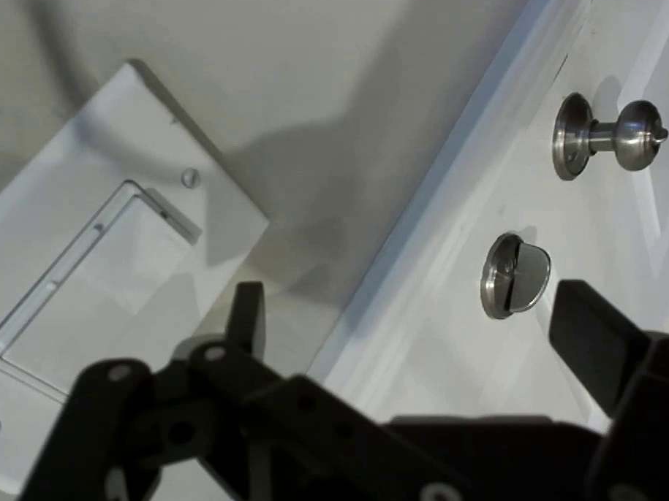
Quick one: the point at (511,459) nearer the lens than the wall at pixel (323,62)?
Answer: yes
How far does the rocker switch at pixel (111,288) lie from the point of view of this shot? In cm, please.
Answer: 16.6 centimetres
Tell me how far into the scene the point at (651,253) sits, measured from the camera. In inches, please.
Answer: 26.4 inches
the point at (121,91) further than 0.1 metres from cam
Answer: yes
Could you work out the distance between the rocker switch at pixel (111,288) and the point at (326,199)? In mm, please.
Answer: 105 millimetres
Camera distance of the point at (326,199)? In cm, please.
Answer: 24.0 centimetres
